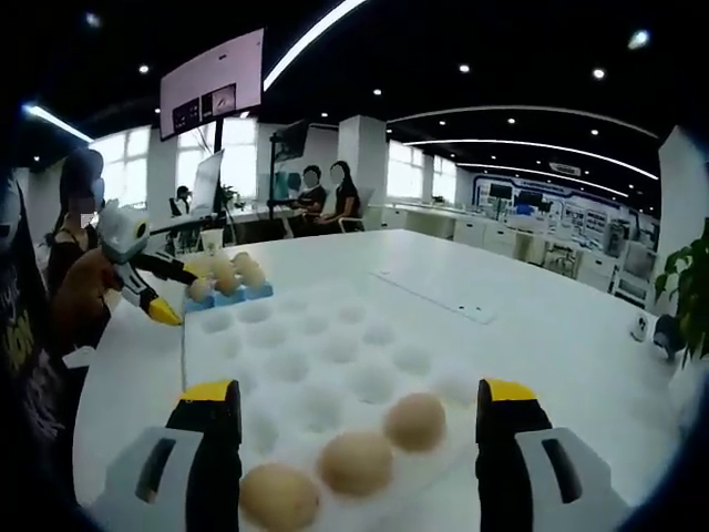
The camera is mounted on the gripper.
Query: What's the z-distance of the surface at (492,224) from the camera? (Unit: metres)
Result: About 2.221 metres.
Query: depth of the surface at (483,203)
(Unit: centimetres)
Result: About 557.0 centimetres.
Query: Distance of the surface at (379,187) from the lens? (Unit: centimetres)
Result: About 452.4 centimetres.
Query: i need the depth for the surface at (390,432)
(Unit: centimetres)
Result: About 12.7 centimetres.
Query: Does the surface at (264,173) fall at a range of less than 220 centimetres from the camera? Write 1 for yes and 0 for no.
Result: 0
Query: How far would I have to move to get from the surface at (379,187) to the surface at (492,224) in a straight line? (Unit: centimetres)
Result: About 280.2 centimetres.
